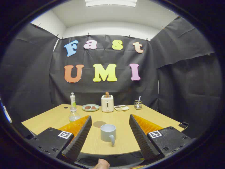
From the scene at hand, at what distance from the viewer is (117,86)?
107.4 cm

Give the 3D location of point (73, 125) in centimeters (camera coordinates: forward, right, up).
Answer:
(8.8, -6.1, -7.3)

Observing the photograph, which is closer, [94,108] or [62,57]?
[94,108]

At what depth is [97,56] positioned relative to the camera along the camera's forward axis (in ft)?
3.55

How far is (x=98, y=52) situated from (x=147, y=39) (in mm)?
1101

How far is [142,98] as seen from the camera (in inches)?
43.33

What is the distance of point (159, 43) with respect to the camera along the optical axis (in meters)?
0.91

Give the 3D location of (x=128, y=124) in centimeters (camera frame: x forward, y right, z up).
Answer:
(44.8, 11.2, -31.6)

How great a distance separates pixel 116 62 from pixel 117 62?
2.1 centimetres

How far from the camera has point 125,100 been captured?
3.510 feet

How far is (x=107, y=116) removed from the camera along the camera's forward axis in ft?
1.99

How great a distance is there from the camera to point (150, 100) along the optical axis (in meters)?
1.11

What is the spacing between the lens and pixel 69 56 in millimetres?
1016

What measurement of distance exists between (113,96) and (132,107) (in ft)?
1.10

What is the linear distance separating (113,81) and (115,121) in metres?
0.69

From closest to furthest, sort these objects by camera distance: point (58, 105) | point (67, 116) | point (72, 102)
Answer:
1. point (67, 116)
2. point (72, 102)
3. point (58, 105)

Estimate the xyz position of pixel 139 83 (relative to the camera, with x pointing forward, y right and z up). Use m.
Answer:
(1.117, 0.422, 0.012)

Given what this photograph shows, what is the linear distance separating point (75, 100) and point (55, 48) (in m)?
1.14

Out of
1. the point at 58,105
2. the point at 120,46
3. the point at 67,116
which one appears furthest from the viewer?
the point at 120,46

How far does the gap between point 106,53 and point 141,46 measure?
69.8cm

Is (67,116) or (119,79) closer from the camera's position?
(67,116)

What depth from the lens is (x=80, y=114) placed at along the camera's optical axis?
23.93 inches

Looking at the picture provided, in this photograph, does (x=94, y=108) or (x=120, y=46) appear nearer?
(x=94, y=108)
